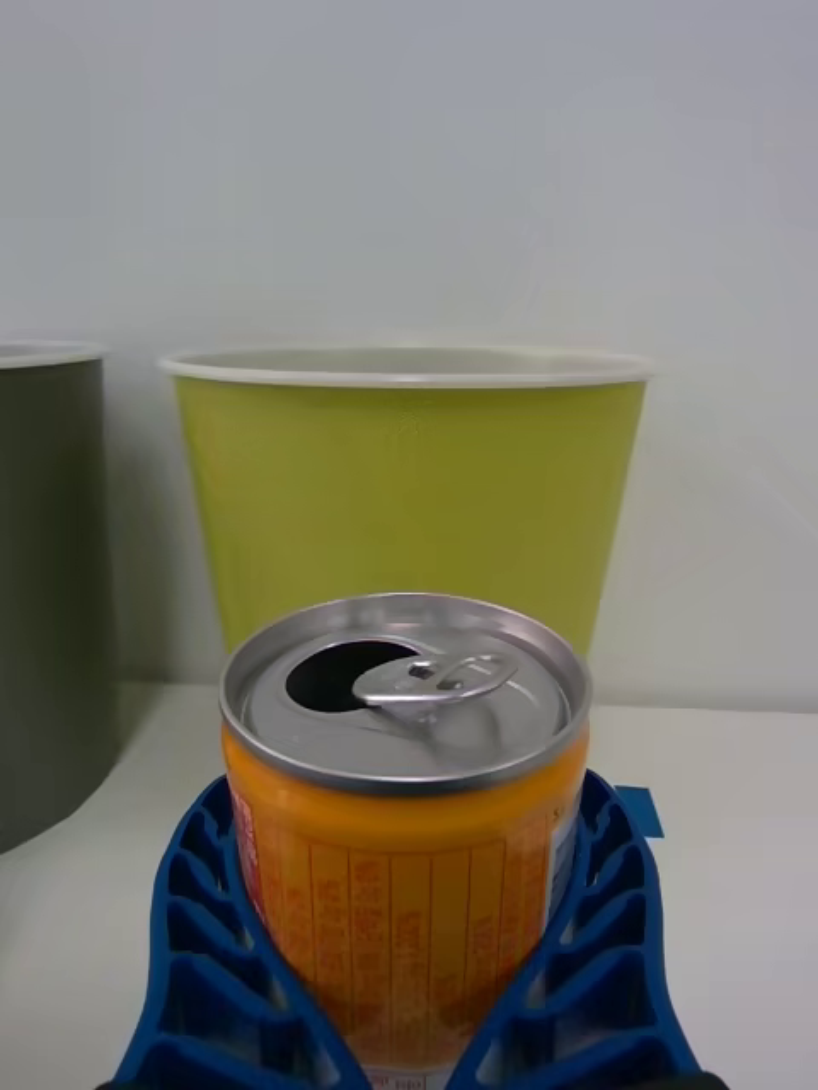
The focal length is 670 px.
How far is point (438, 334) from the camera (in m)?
0.37
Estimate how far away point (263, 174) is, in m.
0.34
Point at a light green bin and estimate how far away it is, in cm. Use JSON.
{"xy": [293, 479], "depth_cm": 21.3}
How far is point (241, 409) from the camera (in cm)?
20.9
